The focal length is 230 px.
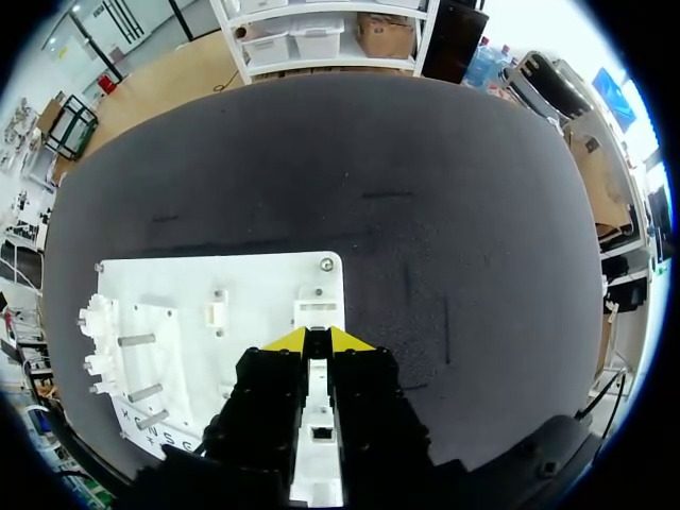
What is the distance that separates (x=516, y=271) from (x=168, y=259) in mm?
327

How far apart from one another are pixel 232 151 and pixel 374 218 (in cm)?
15.2

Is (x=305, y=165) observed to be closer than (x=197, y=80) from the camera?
Yes

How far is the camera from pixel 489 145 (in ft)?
0.619

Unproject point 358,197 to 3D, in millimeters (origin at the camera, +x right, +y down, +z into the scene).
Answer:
(25, -42, 179)

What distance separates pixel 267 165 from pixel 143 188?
164mm

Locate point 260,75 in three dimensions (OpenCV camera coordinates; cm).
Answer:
(-41.5, -107.8, 105.4)

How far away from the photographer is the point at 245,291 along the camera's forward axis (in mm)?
158

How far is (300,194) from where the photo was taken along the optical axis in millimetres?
182

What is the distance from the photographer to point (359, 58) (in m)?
0.940

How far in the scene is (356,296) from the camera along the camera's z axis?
163mm

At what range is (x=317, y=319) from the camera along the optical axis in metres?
0.133

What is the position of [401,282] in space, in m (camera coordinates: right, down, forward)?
(0.056, 0.026, 0.164)

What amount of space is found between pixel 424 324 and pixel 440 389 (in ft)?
0.206

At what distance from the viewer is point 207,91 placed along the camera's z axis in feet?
3.696

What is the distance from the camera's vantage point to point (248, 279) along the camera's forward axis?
0.160 m

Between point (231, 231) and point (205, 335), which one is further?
point (231, 231)

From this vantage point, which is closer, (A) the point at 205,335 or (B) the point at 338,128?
(A) the point at 205,335

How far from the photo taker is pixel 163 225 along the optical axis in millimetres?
183

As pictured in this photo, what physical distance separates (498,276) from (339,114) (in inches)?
8.67

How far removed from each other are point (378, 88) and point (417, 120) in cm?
6.3
